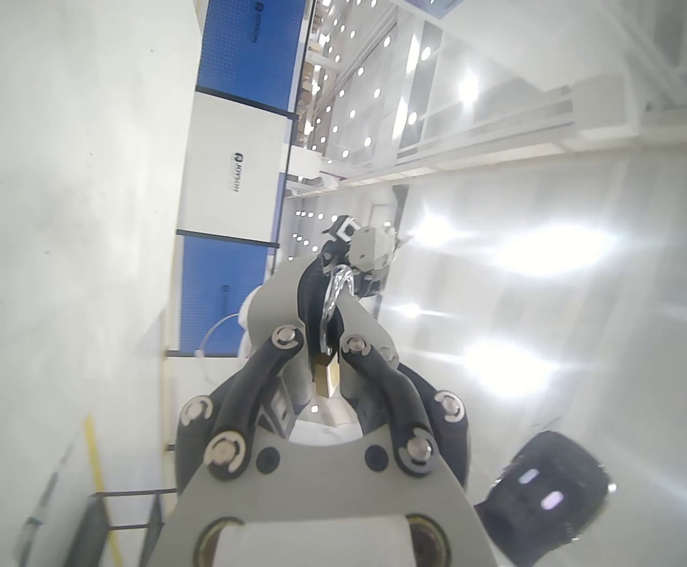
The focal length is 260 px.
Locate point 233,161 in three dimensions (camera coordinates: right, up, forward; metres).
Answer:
(-1.067, 1.314, 2.715)

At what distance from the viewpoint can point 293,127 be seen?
283.8cm

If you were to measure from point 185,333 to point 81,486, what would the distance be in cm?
199.6

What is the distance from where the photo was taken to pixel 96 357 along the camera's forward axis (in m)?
0.293

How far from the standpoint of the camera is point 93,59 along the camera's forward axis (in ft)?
0.613

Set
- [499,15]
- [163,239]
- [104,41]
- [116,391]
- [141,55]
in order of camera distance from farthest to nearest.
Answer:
[499,15] → [116,391] → [163,239] → [141,55] → [104,41]

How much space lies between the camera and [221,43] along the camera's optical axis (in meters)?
2.363

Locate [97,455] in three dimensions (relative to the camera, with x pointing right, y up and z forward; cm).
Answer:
(-160.9, -117.3, 160.4)

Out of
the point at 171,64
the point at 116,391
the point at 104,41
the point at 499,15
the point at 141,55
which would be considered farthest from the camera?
the point at 499,15

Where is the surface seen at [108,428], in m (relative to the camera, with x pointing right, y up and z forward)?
(-1.687, -1.090, 1.803)

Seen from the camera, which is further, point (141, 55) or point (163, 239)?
point (163, 239)

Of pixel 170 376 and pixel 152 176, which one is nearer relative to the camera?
pixel 152 176

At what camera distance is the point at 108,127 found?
23.7cm

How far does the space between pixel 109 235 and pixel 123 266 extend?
0.222 feet

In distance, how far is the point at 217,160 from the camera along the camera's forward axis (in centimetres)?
267.1

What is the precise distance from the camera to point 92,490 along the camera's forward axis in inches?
59.37

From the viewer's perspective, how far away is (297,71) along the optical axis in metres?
2.633

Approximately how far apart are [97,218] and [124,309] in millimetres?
166

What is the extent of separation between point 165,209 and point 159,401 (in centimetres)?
391.3

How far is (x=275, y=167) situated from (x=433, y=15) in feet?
8.724

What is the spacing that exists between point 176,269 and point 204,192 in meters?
0.955

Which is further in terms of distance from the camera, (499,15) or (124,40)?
(499,15)

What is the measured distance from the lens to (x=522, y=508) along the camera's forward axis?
17.24 inches
